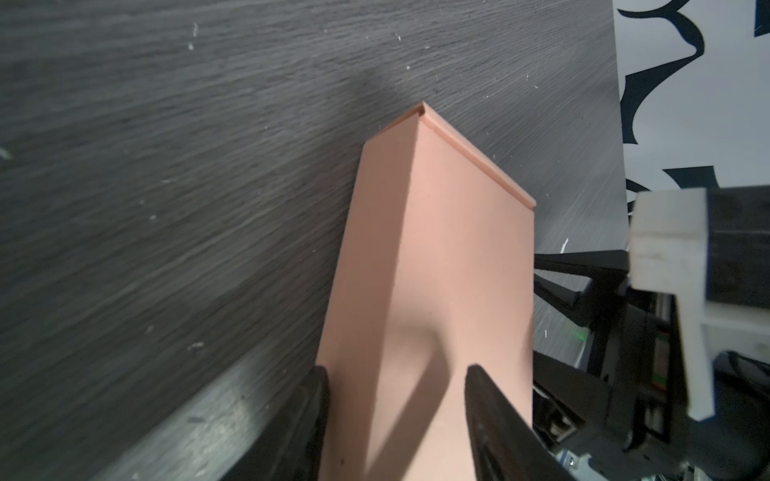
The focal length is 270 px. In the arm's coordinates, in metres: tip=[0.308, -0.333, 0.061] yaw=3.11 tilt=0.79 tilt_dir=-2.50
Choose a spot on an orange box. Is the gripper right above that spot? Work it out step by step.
Orange box: pixel (429, 311)
Spot straight below the gripper: (392, 385)
Gap right in the image ~ 0.012 m
Gap up in the image ~ 0.023 m
Image right, in the arm's axes = (cos(yaw), sin(yaw)) = (cos(3.11), sin(3.11)) = (-1.000, 0.032)
Image up, in the arm's axes = (-sin(yaw), cos(yaw)) = (-0.032, -1.000)
Move = gap right * image right + gap up * image up = 0.012 * (-1.000, 0.032) + 0.023 * (-0.032, -1.000) = (-0.013, -0.023) m
Goal = tip + move = (0.308, -0.333) + (-0.013, -0.023) = (0.295, -0.356) m
Length of the move = sqrt((-0.013)**2 + (-0.023)**2) = 0.026 m
Lined up (within 0.02 m)? 0.026 >= 0.02, so no
